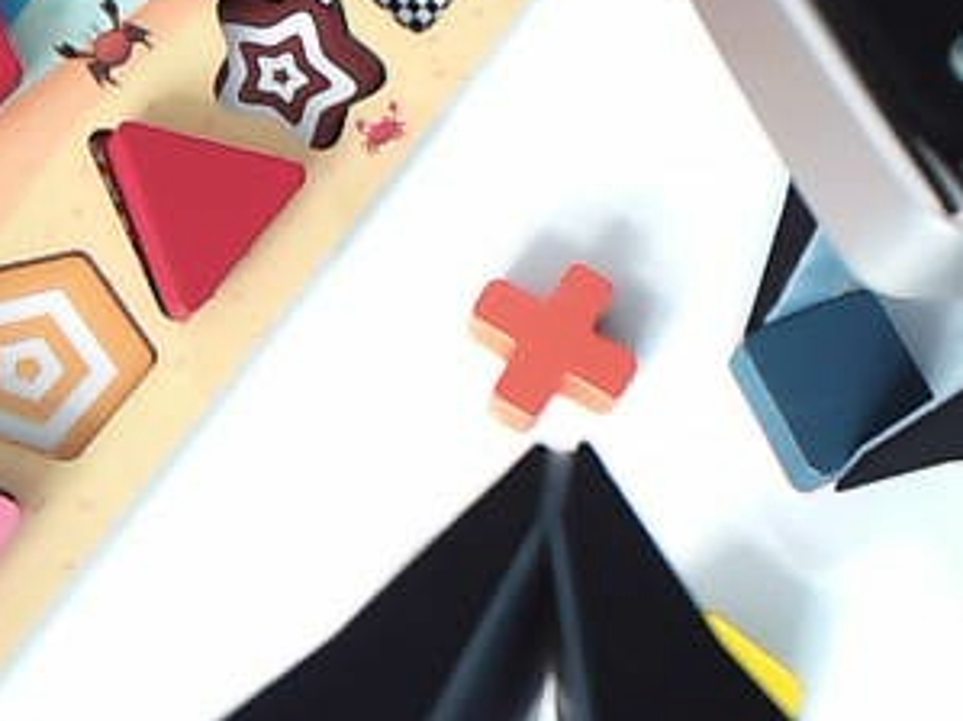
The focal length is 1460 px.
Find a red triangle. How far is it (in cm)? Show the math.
Pixel: (201, 197)
Edges: (109, 136), (246, 249)
Size in pixels = sqrt((246 - 109)^2 + (249 - 136)^2) = 178 px
Physical size ≈ 3.6 cm
Distance from the camera = focal length * physical size / size in pixels = 1460 * 3.6 / 178 = 29.5 cm
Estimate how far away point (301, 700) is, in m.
0.08
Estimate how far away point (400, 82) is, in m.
0.35
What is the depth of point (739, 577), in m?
0.34
